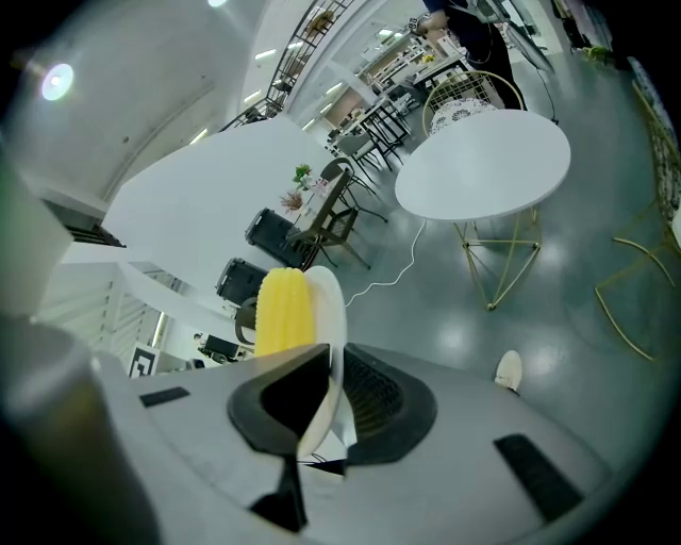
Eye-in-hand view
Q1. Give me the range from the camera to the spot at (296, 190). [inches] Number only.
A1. 53.5

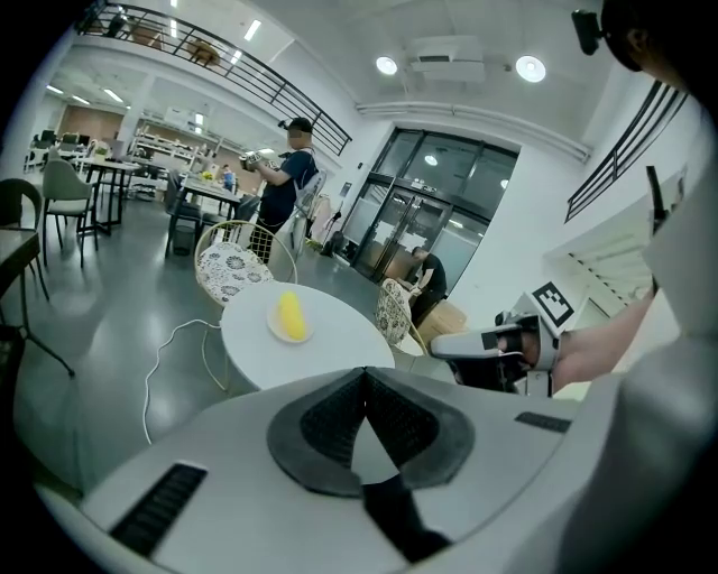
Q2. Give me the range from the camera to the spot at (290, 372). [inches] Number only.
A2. 11.6

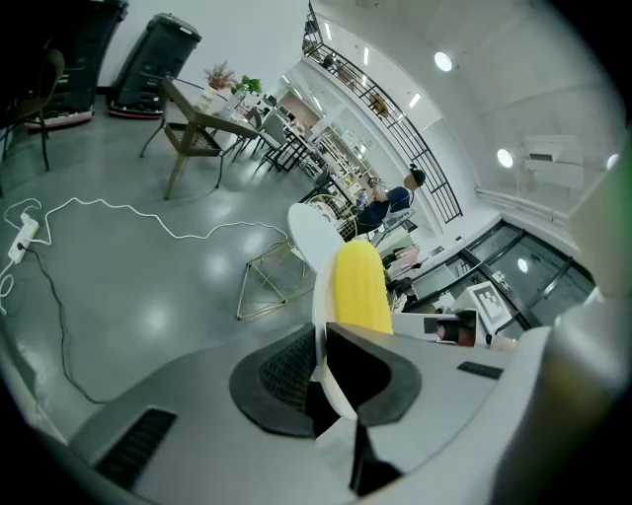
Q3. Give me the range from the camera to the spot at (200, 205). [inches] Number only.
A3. 38.6

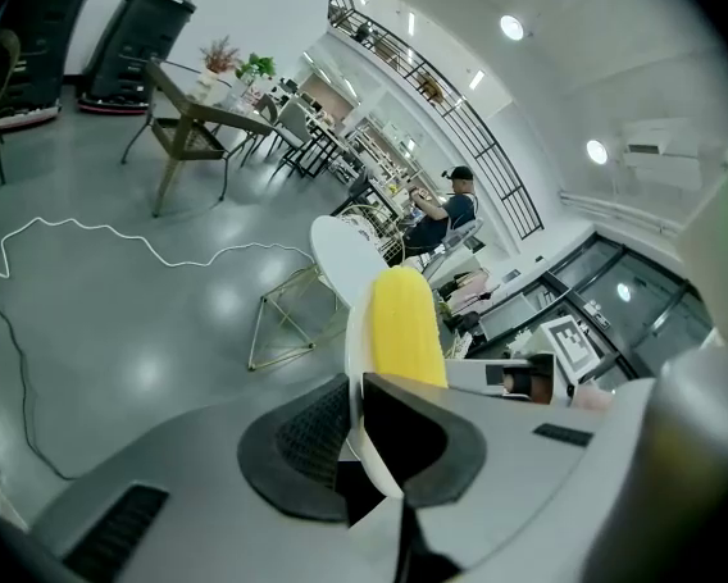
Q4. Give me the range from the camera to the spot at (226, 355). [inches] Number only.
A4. 28.8

